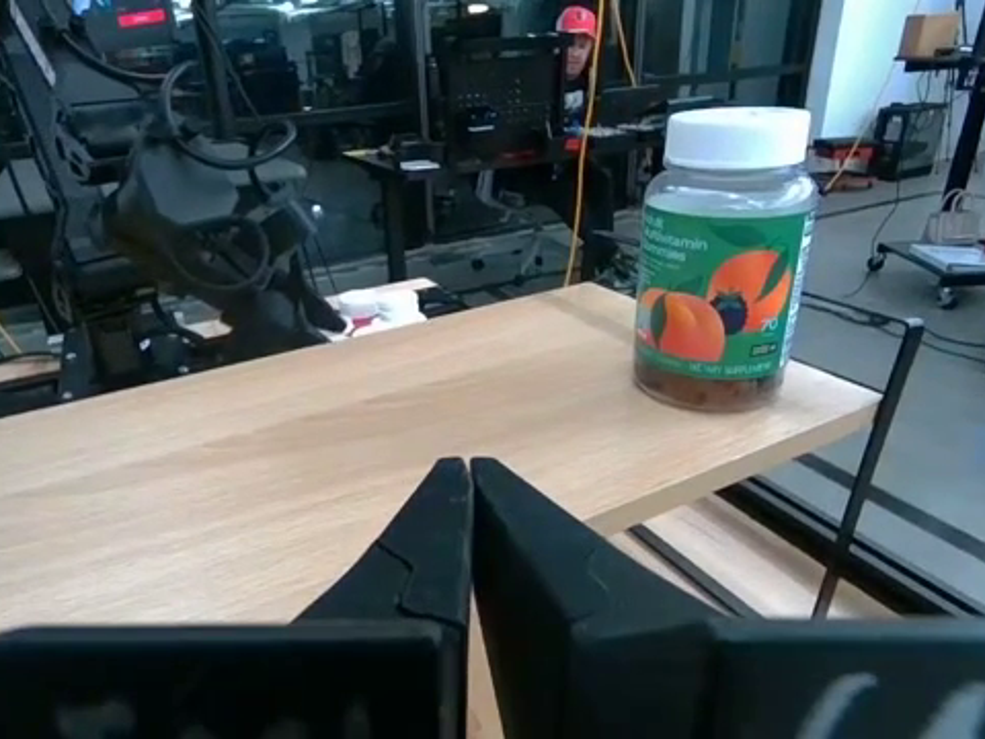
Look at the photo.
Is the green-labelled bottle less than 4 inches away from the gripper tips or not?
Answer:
no
